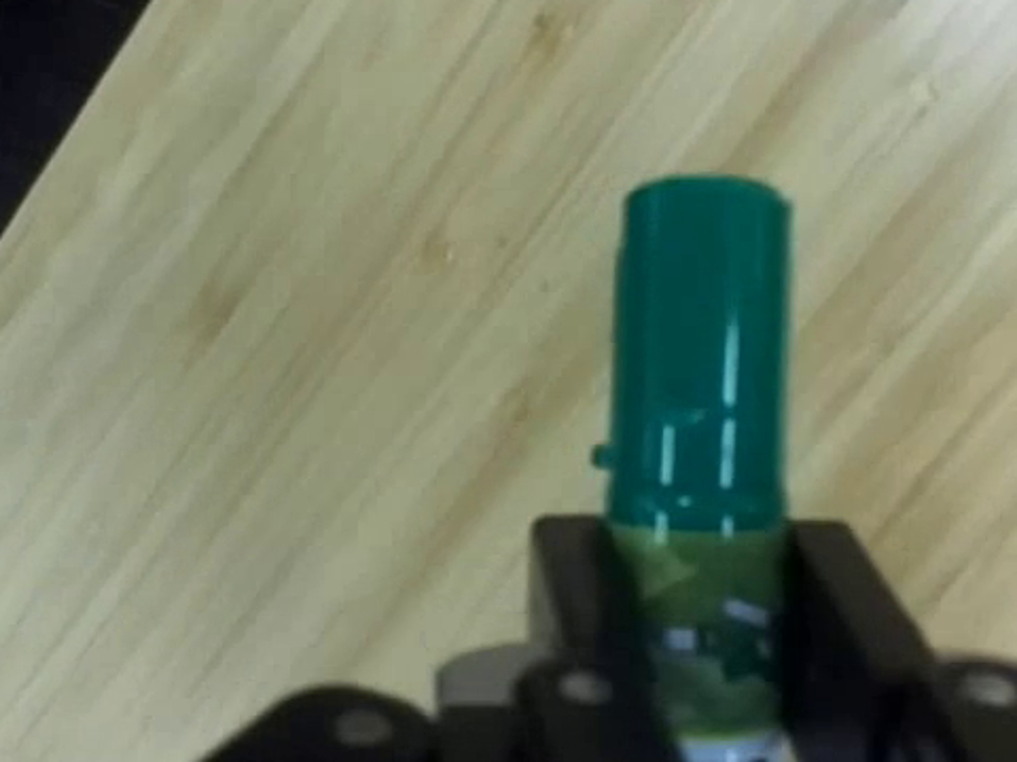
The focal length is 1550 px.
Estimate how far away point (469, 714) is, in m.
0.131
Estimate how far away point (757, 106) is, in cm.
25.4
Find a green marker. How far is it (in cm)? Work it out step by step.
Position in the image: (704, 297)
Opposite edges: (609, 521), (785, 524)
Apparent span = sqrt((785 - 609)^2 + (524 - 521)^2) = 176 px
Actual span ≈ 1.7 cm
Distance = focal length * actual span / apparent span = 1550 * 1.7 / 176 = 15.0 cm
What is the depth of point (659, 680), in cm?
15.3
